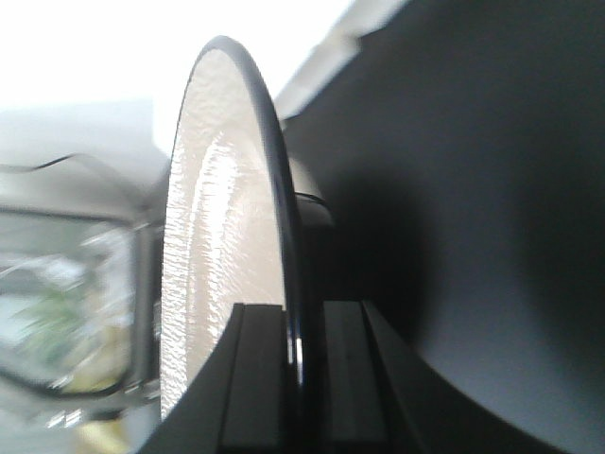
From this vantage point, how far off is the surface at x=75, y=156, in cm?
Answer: 98.2 cm
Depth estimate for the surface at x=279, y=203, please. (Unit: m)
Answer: 0.121 m
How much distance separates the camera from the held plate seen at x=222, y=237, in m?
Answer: 0.256 m
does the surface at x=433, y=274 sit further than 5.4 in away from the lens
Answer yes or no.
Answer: yes
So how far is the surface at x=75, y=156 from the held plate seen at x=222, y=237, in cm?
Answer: 85.2 cm
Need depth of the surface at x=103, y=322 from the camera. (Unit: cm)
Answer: 103.0 cm
